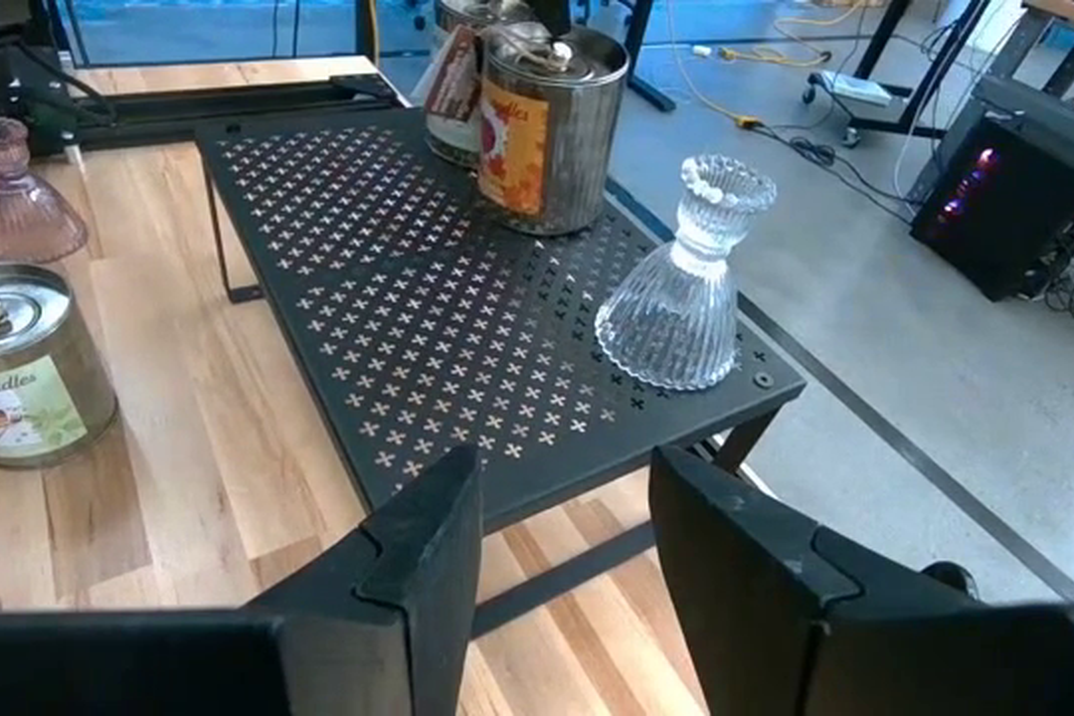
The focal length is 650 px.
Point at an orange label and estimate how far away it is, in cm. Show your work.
Position in the image: (514, 116)
Edge pixels: (512, 209), (515, 94)
Apparent span = √((515 − 512)² + (209 − 94)²) = 115 px
True span ≈ 6.0 cm
Distance from the camera = focal length × true span ÷ apparent span = 650 × 6.0 ÷ 115 = 33.9 cm
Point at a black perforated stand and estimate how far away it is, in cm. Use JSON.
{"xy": [434, 307], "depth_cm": 30.8}
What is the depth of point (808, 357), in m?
1.88
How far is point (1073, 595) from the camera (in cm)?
141.5
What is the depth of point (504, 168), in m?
0.34
